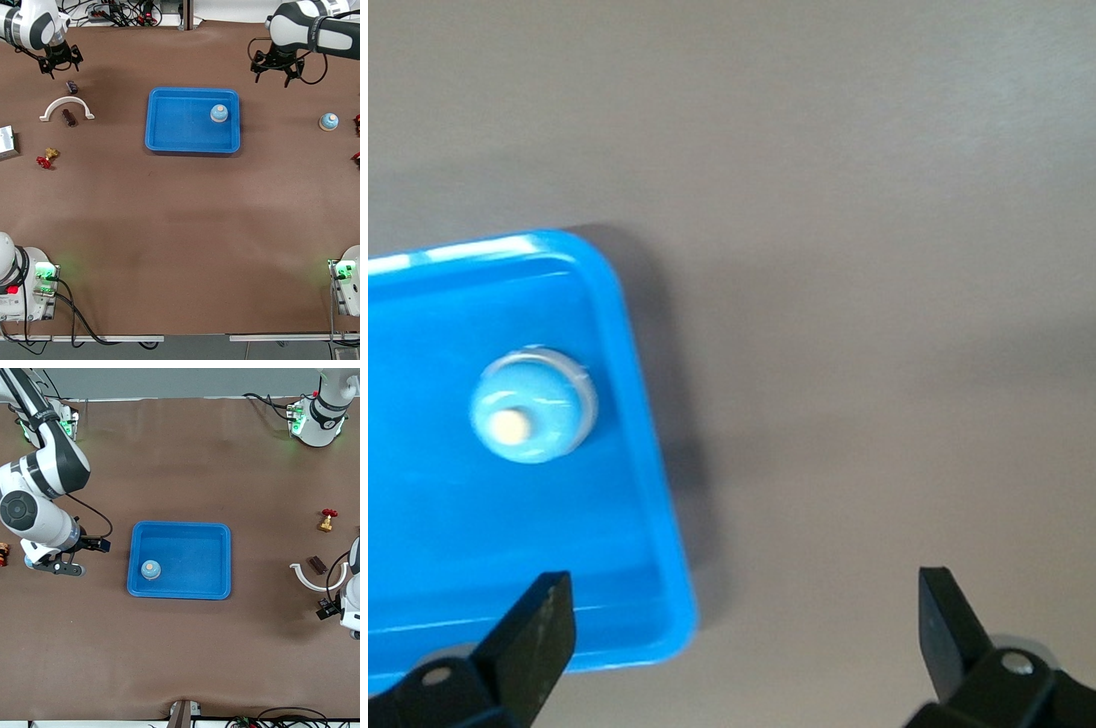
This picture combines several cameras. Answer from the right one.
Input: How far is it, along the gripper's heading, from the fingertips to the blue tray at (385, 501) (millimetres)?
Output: Around 198 mm to go.
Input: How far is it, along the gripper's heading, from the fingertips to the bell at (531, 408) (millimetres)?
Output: Around 147 mm to go.
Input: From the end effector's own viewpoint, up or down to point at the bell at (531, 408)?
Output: It's up.
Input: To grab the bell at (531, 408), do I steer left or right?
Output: Should be left.
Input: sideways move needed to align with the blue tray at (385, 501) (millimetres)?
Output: 237 mm to the left, approximately.
